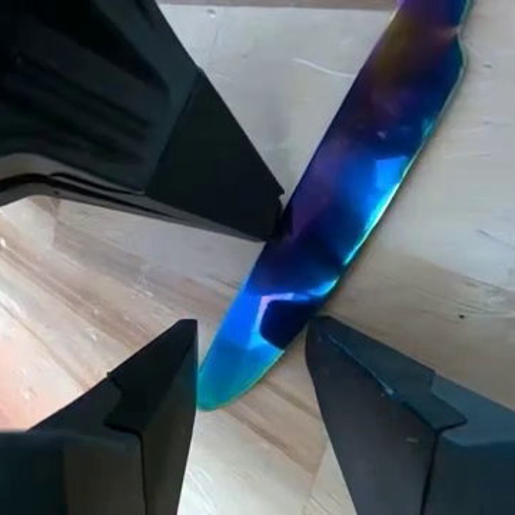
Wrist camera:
How far would my fingertips travel in a straight line to get to the iridescent knife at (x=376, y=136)? (in inches) Number only.
=> 2.0
